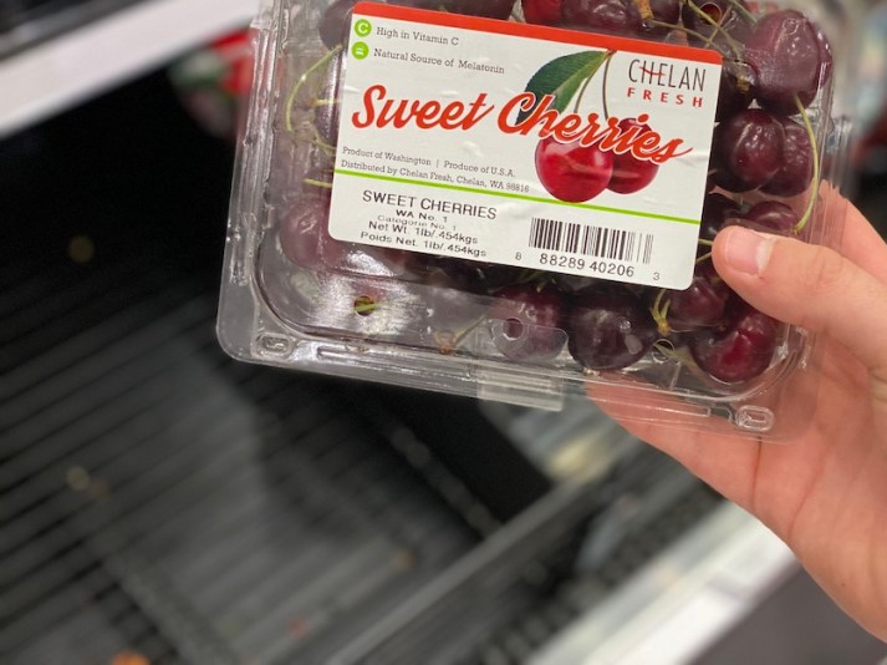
Prompt: Whats the length of the product label at (x=524, y=143)
Response: about 103 millimeters

Prompt: need width of the dark red cherry at (x=786, y=61)
Response: about 24 millimeters

Prompt: What's the depth of the dark red cherry at (x=786, y=61) in this frame?
Response: about 526 millimeters

Prompt: How far apart, point to point, are the plastic clamshell container at (x=453, y=285) and the product label at (x=524, y=143)?
Response: about 47 millimeters

